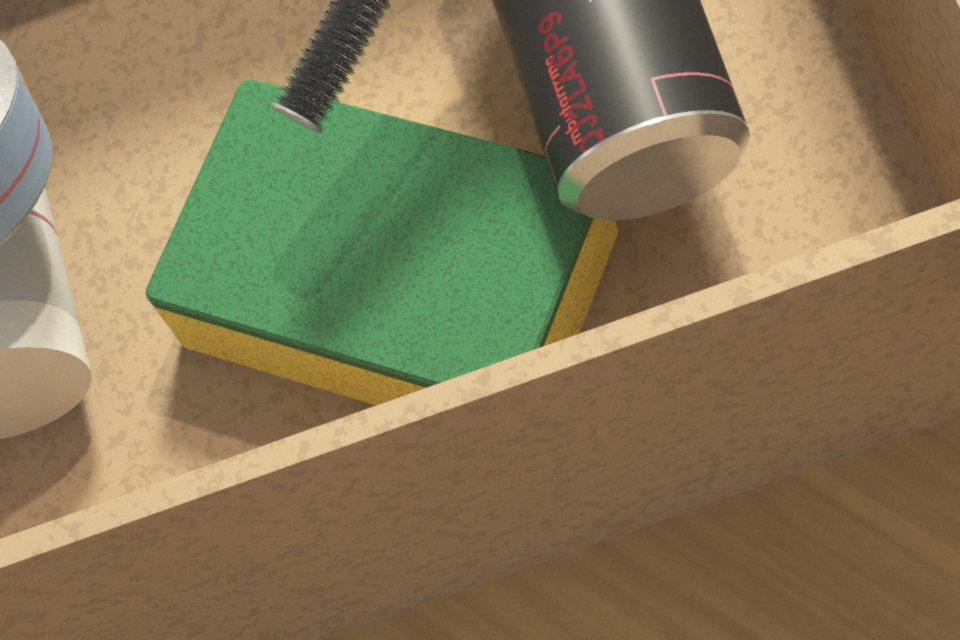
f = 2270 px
<question>I need to know which is nearer the camera, the sponge located at [372, 251] or the point at [632, 335].</question>
<answer>the point at [632, 335]</answer>
<question>I'd like the distance from the camera to the point at [331, 32]. I need it in inches.</question>
<answer>approx. 23.4 in</answer>
<question>I'm checking: the point at [481, 429] further than 8.8 in from the camera? True or false?</question>
<answer>true</answer>
<question>Please tell me the depth of the point at [389, 260] as seen from the camera. I need it in inches.</question>
<answer>approx. 24.7 in</answer>
<question>Which is nearer to the camera, would you say: the point at [573, 169] or the point at [298, 38]?</question>
<answer>the point at [573, 169]</answer>
<question>Find the distance between the point at [359, 210] and the camera. I need it in inches.</question>
<answer>approx. 25.0 in</answer>
<question>Could you tell me how far apart the point at [632, 335] and the sponge located at [372, 251] really are, in inches?</question>
<answer>approx. 5.2 in</answer>
